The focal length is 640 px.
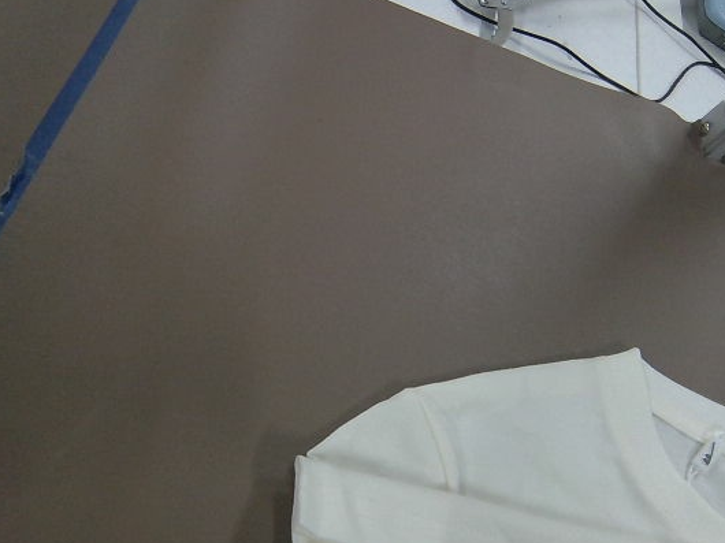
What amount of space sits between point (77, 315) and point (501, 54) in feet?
1.014

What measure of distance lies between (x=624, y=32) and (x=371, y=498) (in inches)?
23.26

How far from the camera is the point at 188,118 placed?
12.71 inches

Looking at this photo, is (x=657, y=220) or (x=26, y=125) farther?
(x=657, y=220)

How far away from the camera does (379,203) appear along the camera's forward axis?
33.7cm

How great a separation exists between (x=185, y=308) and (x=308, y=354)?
5.8cm

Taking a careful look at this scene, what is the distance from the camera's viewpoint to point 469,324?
1.050 feet

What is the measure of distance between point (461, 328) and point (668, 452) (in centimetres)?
12.0

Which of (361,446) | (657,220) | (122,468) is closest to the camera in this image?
(122,468)

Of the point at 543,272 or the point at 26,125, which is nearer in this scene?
the point at 26,125

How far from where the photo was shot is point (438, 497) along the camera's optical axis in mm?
273

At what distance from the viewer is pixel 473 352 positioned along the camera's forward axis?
31.3cm

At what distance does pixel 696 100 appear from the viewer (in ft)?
2.129

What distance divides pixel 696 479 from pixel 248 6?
1.150ft

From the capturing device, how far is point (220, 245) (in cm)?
29.6

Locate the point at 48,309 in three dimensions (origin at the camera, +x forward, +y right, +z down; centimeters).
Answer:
(25.9, -13.0, 1.6)

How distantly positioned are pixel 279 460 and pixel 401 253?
0.122 m

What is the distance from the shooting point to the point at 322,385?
0.281 m

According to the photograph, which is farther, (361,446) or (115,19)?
(115,19)

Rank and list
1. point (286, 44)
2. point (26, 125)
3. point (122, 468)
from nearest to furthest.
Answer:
point (122, 468)
point (26, 125)
point (286, 44)

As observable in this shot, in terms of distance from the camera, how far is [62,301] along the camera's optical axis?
0.262 m

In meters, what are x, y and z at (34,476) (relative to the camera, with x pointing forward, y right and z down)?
(0.230, -0.121, 0.076)

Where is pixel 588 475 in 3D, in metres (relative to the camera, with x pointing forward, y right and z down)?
(0.300, 0.106, 0.095)
